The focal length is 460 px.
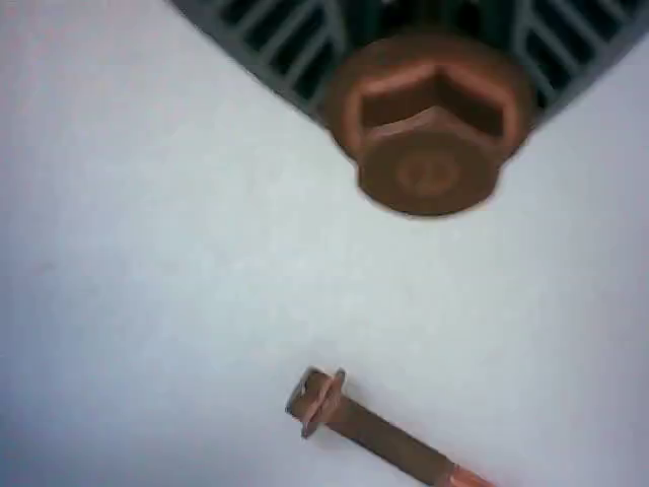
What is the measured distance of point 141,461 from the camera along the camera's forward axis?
293 mm

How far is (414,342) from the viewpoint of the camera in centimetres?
27.9

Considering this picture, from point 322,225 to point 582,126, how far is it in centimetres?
16.8

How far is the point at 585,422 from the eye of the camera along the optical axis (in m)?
0.265

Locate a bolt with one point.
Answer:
(431, 133)

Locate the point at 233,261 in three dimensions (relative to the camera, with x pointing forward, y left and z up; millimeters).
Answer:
(296, 59, -11)

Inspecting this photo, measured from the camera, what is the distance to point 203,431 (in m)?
0.290

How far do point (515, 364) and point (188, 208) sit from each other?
0.742 ft

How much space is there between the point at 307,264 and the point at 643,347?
0.662 feet

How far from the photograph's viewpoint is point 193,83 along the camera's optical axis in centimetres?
30.9

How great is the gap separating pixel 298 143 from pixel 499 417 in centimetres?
20.7

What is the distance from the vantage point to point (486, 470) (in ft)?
0.882

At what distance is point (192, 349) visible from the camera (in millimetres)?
295

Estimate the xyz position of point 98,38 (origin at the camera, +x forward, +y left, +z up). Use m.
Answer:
(0.319, 0.156, 0.143)

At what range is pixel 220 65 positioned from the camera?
12.11 inches
